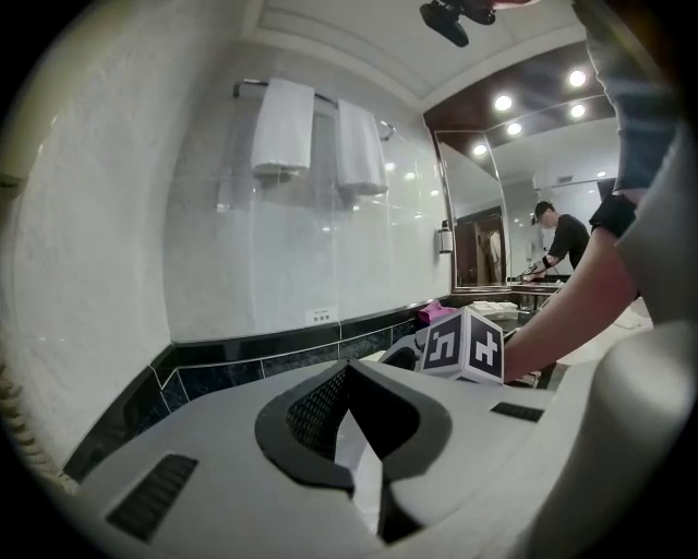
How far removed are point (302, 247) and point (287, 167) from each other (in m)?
0.202

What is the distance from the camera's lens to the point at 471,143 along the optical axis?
77.4cm

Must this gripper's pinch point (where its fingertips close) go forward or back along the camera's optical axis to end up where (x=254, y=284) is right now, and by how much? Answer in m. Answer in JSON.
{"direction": "forward", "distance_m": 0.267}

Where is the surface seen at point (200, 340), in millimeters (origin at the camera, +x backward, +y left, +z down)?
(-309, 359, 151)

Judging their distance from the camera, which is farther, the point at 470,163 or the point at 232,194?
the point at 470,163

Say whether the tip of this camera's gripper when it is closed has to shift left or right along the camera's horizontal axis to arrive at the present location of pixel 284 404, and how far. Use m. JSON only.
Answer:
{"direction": "left", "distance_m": 0.034}

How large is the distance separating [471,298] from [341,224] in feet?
2.671

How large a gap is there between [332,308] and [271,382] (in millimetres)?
410

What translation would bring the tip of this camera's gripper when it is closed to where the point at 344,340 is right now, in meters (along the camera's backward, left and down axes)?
(-0.397, 0.019, 0.144)

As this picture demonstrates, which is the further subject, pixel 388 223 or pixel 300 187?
pixel 388 223

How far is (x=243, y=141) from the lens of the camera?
1.090ft

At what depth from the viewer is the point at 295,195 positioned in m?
0.417

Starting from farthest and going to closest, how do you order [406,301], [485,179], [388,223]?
[485,179] → [406,301] → [388,223]

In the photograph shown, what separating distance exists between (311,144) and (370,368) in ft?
1.960

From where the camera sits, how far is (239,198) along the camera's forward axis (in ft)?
1.135

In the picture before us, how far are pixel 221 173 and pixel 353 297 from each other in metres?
0.515

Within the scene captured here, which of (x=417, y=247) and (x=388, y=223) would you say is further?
(x=417, y=247)

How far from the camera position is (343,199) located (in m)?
0.492

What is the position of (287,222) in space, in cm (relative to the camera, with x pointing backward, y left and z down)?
(-41.1, 15.9, -14.8)

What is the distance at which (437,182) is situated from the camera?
2.570 feet

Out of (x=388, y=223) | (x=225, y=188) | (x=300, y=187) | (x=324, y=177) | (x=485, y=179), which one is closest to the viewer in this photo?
(x=225, y=188)

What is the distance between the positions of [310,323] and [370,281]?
240 millimetres

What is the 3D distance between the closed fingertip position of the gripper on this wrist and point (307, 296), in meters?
0.356

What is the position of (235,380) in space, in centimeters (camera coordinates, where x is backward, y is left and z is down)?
(-34.5, 29.7, 27.1)

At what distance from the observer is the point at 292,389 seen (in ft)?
0.229

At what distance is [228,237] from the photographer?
34.1 centimetres

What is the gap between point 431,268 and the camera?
73.8cm
